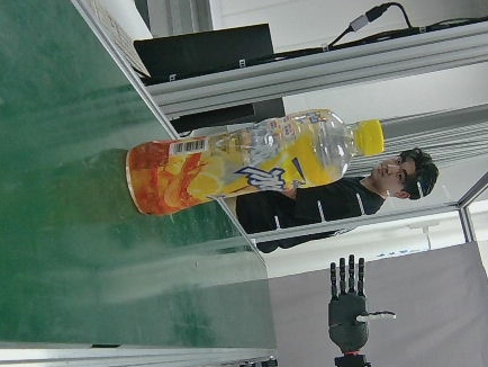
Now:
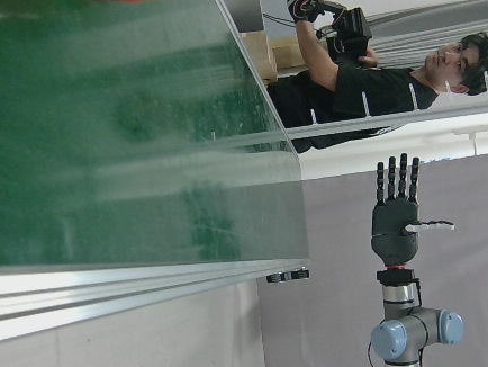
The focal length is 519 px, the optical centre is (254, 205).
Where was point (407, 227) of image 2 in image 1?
[358, 318]
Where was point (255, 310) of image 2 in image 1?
out of view
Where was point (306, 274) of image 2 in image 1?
[274, 363]
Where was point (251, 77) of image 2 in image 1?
[221, 210]
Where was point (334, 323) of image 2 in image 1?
out of view
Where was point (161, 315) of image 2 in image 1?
out of view
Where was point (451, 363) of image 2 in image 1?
out of view
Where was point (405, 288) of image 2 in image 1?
out of view
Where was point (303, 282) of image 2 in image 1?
out of view
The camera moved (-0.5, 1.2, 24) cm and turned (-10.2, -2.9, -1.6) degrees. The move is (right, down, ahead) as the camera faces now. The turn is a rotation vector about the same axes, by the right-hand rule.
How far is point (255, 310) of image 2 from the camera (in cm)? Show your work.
Match in image 1: out of view, so can't triangulate
Estimated depth ≈ 158.1 cm
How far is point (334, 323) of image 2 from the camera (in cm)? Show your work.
Match in image 1: out of view, so can't triangulate
Estimated depth ≈ 160.4 cm
